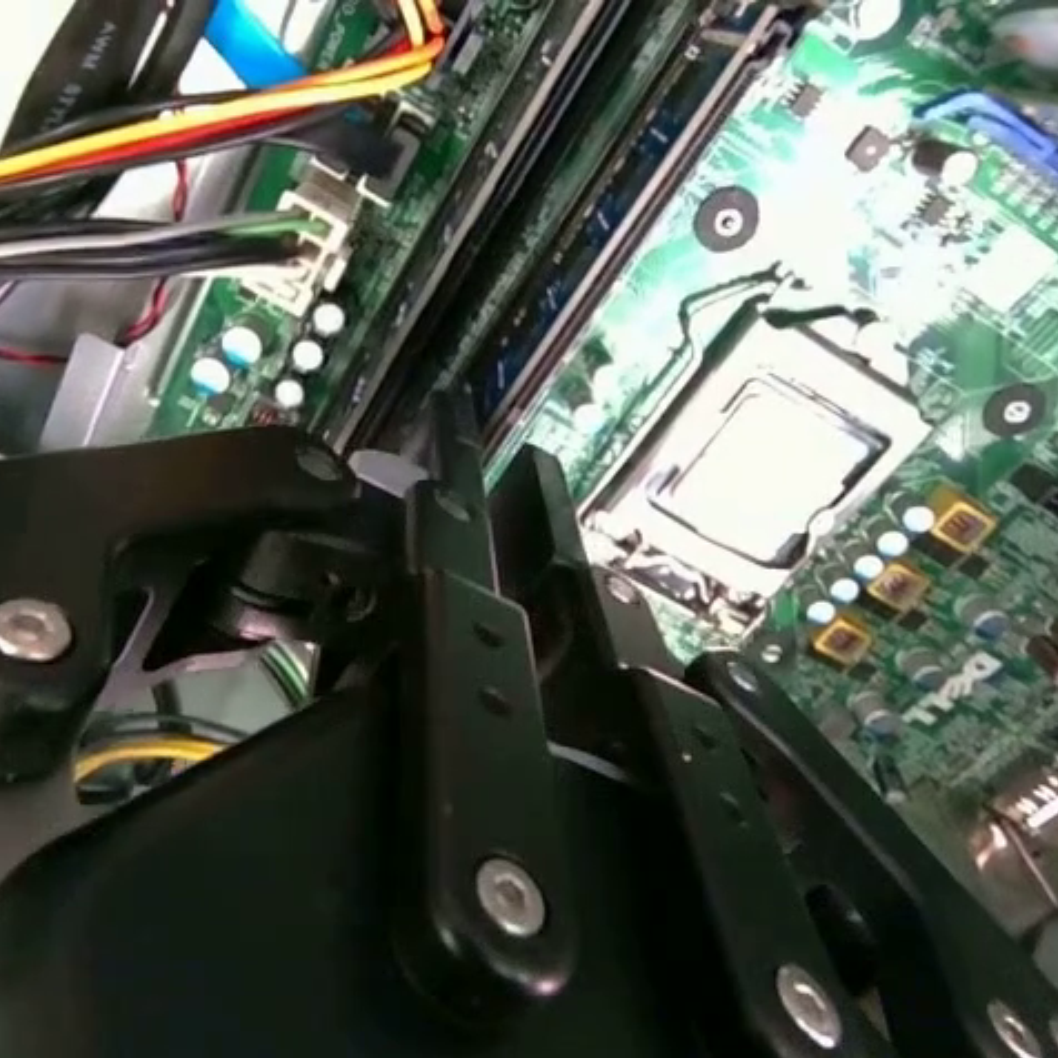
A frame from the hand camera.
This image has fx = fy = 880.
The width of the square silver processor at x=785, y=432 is 2.2 in.
